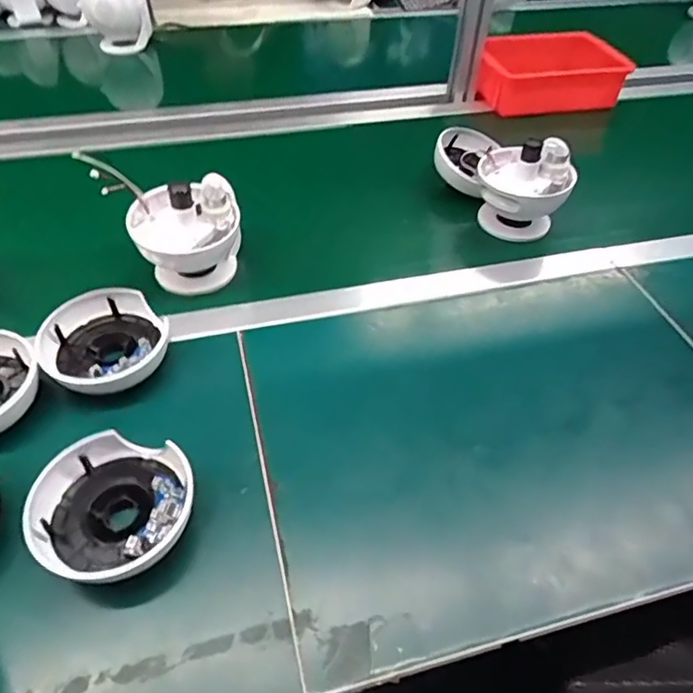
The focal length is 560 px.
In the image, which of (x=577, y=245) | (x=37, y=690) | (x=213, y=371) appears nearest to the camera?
(x=37, y=690)

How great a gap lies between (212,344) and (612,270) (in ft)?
1.57

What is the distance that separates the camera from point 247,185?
41.90 inches

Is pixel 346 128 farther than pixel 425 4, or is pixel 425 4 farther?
pixel 425 4

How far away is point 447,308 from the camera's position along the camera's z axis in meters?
0.63

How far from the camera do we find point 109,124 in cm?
88.6

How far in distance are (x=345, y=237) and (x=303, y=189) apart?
145 millimetres

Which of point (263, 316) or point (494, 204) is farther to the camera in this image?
point (494, 204)

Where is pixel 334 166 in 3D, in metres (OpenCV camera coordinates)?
(-0.021, -0.323, 1.004)

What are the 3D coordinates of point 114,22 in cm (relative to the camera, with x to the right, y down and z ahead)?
(-42.3, -59.1, 102.2)

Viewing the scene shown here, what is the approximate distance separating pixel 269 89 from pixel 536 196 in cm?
108.3

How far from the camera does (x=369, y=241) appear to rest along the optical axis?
1166 mm

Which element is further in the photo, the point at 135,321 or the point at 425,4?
the point at 425,4

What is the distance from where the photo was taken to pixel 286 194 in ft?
3.54

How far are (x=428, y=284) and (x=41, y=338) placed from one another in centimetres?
41.1

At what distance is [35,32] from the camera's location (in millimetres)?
1123

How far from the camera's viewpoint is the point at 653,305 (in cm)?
63.5

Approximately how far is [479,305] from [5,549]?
1.656 ft

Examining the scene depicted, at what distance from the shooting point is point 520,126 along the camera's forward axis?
3.271 feet

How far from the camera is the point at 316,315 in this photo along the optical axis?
0.61 metres

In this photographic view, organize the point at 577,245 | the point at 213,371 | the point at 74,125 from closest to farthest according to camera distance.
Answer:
1. the point at 213,371
2. the point at 577,245
3. the point at 74,125

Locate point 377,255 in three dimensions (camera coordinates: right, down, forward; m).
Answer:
(0.066, -0.194, 1.197)

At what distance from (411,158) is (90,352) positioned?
2.114ft
